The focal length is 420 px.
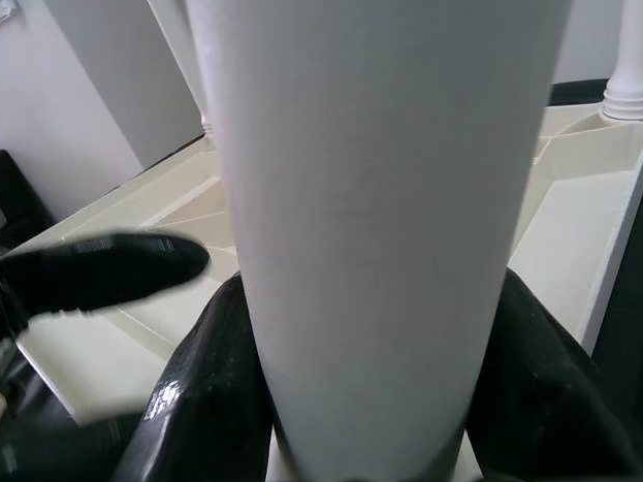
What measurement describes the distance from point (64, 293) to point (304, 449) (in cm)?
13.2

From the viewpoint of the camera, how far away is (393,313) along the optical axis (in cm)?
5.1

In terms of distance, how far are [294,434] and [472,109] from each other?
2.05 inches

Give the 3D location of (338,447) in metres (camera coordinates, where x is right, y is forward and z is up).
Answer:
(0.002, 0.061, -0.030)

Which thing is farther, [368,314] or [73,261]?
[73,261]

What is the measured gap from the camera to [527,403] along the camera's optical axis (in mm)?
56

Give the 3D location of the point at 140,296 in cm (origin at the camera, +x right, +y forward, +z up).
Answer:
(-7.1, 16.4, -2.2)

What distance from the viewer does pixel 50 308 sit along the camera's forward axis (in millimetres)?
157

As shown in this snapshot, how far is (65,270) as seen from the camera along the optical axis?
0.506 ft

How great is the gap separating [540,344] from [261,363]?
40 mm

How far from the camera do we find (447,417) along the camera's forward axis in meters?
0.061

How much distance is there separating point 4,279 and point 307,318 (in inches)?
5.79

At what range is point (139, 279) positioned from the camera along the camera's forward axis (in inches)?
6.36

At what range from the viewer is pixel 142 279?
0.531ft

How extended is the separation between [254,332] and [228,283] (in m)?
0.015

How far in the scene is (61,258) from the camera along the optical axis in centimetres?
15.3

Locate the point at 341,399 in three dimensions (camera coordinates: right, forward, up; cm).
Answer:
(0.3, 5.6, -2.1)

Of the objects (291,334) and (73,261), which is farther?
(73,261)

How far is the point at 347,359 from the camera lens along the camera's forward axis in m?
0.054

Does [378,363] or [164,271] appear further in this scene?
[164,271]
